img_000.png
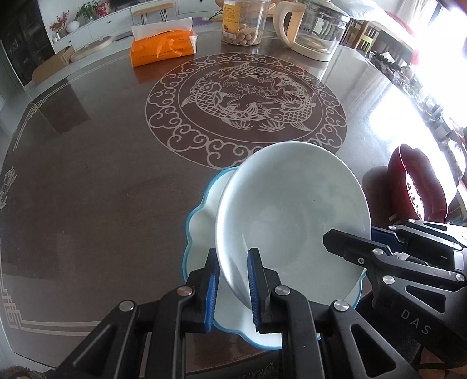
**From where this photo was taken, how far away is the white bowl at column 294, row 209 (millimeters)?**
142 mm.

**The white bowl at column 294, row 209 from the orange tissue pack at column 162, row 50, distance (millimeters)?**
410 mm.

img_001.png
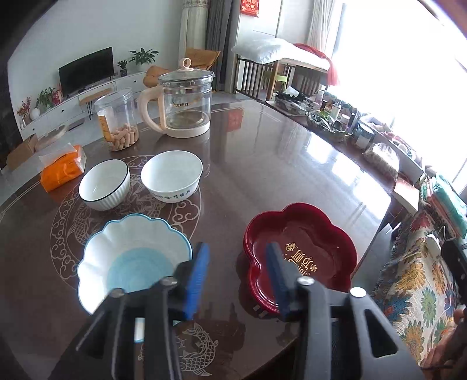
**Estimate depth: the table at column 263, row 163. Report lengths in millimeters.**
425 mm.

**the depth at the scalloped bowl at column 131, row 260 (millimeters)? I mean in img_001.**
227 mm.

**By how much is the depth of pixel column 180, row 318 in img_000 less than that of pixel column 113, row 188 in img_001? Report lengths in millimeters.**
240 mm.

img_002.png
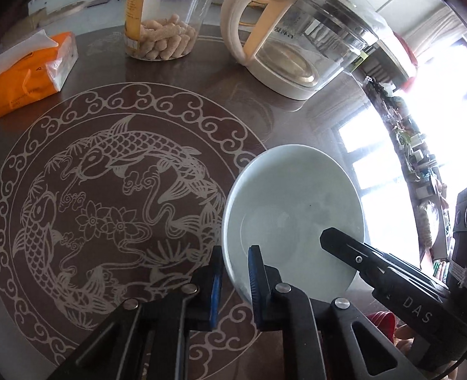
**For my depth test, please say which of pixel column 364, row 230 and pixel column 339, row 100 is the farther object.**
Pixel column 339, row 100.

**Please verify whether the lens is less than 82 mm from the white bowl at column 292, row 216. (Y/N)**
N.

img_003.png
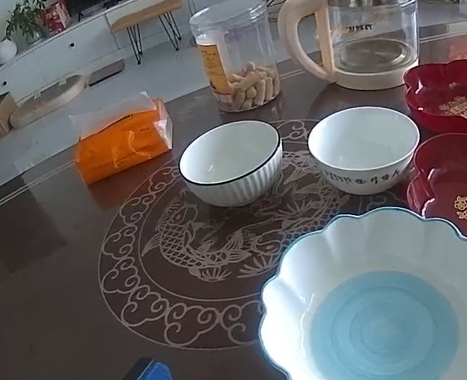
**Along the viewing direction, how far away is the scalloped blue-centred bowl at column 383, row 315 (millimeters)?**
292 mm.

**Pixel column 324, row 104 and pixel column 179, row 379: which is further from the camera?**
Pixel column 324, row 104.

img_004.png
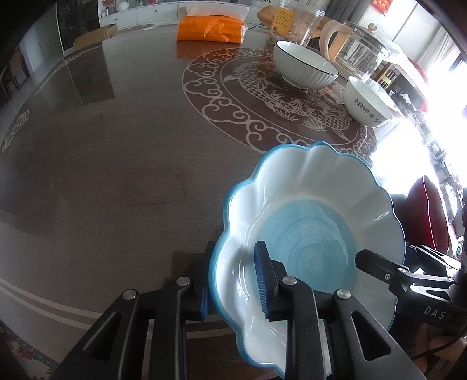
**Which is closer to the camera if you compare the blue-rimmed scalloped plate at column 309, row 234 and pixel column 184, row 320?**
Pixel column 184, row 320.

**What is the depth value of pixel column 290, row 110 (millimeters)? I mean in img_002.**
257 mm.

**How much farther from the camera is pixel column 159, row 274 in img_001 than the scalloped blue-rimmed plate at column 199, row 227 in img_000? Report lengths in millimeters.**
72 mm.

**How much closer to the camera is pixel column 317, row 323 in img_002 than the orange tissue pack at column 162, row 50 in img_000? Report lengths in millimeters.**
254 mm.

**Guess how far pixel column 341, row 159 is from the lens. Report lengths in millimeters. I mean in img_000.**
258 mm.

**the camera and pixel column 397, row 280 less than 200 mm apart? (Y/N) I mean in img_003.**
N.

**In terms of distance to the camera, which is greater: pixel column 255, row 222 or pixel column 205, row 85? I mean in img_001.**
Pixel column 205, row 85.

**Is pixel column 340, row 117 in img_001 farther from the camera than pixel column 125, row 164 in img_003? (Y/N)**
Y.

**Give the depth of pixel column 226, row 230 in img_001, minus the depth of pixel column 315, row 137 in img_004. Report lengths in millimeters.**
93 mm.

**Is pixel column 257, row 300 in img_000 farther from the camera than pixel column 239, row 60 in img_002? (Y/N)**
N.

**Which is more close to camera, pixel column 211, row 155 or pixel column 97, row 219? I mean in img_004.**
Pixel column 97, row 219.

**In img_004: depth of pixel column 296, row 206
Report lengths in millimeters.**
143 mm.

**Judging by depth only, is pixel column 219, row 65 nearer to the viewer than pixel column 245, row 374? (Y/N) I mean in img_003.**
N.

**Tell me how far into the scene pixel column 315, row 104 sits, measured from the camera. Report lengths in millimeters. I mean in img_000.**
306 mm.

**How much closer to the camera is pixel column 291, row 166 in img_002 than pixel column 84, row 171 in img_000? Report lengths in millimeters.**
85 mm.

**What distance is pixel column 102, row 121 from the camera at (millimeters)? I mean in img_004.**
152 mm.

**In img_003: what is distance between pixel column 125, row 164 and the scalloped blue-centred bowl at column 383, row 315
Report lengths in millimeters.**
424 mm.

